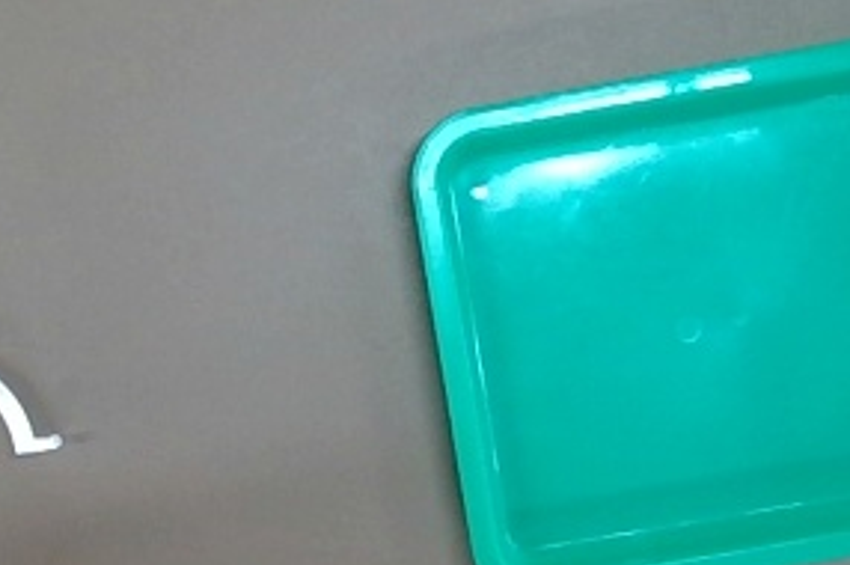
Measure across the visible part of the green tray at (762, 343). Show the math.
True size: about 26.3 cm
Edge pixels: (723, 63), (806, 562)
Size in the image = sqrt((806 - 723)^2 + (562 - 63)^2) = 506 px
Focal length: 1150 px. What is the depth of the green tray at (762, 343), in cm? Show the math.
Depth = focal length * true size / size in the image = 1150 * 26.3 / 506 = 59.8 cm
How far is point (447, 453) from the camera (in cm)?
63.2
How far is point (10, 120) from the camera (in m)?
0.620
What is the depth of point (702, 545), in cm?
61.3
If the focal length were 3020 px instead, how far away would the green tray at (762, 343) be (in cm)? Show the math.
Depth = focal length * true size / size in the image = 3020 * 26.3 / 506 = 157.0 cm
